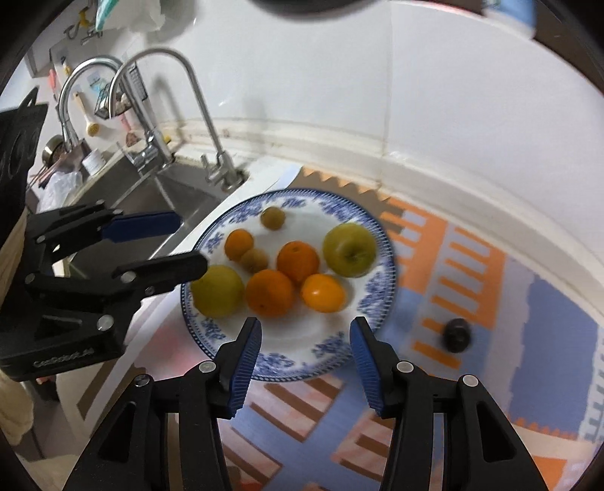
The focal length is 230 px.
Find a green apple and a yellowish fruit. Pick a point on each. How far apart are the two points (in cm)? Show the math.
Green apple: pixel (349, 246), depth ~ 19.0 cm
Yellowish fruit: pixel (217, 292), depth ~ 18.1 cm
Gap across the image ~ 11.5 cm
Depth gap = 19.0 - 18.1 = 0.9 cm
Straight-line distance = sqrt(gap across the image**2 + depth gap**2) = sqrt(11.5**2 + 0.9**2) = 11.5 cm
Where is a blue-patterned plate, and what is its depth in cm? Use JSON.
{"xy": [305, 343], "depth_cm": 18.3}
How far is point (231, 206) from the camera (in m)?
0.308
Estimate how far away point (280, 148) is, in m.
0.348
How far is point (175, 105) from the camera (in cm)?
41.6
